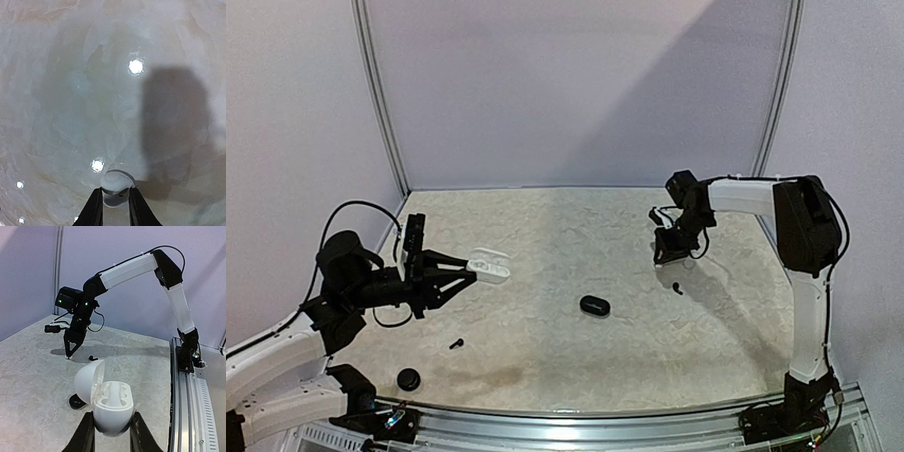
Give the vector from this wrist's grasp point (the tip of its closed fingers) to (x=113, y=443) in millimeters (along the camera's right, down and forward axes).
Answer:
(2, 177, 206)

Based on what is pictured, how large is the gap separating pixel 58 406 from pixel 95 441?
0.132 meters

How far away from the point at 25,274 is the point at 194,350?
2.751 feet

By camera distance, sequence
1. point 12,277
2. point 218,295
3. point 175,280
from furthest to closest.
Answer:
point 218,295, point 12,277, point 175,280

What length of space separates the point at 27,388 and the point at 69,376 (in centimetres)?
13.7

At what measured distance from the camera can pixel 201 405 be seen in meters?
0.413

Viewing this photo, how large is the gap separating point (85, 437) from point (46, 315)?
37.88 inches

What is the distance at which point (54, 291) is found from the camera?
92.7cm

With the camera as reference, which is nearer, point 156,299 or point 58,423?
point 58,423

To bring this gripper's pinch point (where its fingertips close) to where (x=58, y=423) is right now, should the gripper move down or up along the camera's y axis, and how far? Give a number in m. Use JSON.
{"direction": "down", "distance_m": 0.146}

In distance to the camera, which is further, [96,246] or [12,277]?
[96,246]

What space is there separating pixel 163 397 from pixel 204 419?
14.2cm

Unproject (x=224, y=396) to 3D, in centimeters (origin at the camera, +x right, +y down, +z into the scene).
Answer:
(39.4, 20.5, 44.7)

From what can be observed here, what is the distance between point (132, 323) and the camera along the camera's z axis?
0.873m

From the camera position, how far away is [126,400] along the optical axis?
0.087 m

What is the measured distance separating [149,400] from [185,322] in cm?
30.0

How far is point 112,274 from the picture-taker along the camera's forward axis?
0.455 m

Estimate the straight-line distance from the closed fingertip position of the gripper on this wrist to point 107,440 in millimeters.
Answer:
273

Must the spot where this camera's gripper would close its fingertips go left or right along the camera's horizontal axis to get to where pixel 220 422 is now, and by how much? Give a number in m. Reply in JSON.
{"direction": "right", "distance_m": 0.315}

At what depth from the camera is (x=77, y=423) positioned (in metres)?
0.336

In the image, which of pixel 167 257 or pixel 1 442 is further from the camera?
pixel 167 257

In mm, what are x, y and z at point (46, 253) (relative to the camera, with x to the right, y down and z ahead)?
(-366, -469, 745)

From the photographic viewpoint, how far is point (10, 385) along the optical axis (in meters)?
0.393

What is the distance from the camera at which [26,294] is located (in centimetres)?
70.1

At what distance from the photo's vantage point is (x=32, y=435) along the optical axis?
28.0cm

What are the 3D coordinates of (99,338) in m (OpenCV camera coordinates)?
(-0.063, -0.001, 0.729)

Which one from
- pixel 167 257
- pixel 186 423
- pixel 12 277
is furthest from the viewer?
pixel 12 277
